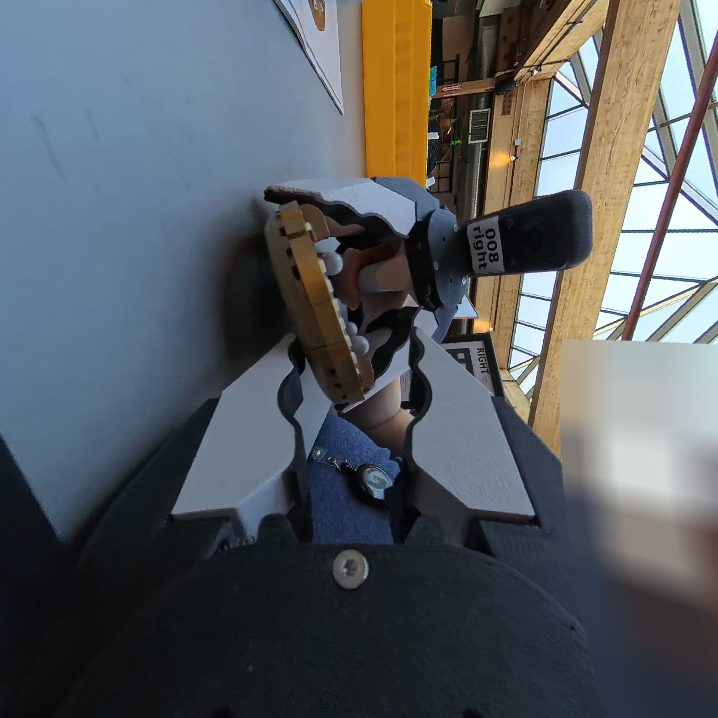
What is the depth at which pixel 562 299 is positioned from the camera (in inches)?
167.01

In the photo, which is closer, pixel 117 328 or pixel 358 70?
pixel 117 328

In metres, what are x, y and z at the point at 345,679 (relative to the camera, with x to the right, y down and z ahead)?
(-0.002, 0.042, 0.040)

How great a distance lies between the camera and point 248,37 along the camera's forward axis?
5.35 inches

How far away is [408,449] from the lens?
3.01 inches

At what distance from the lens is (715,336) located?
4850 millimetres

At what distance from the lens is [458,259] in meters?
0.235

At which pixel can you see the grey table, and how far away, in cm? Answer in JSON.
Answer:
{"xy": [136, 194], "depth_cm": 8.1}

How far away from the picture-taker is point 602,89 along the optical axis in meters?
3.297

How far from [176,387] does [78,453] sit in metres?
0.031

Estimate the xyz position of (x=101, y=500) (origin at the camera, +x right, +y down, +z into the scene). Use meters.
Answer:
(-0.062, 0.034, 0.072)

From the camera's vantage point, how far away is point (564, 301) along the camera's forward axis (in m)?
4.242

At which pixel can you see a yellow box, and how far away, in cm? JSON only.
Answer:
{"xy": [396, 89], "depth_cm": 47.6}

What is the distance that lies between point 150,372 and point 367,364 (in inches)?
3.50

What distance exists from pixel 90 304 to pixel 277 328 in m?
0.103

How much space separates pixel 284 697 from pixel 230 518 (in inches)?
1.23

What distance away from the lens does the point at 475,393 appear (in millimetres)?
93

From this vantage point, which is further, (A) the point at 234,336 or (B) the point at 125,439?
(A) the point at 234,336

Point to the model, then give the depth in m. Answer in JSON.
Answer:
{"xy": [310, 295], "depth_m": 0.109}

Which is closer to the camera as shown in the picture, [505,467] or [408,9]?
[505,467]
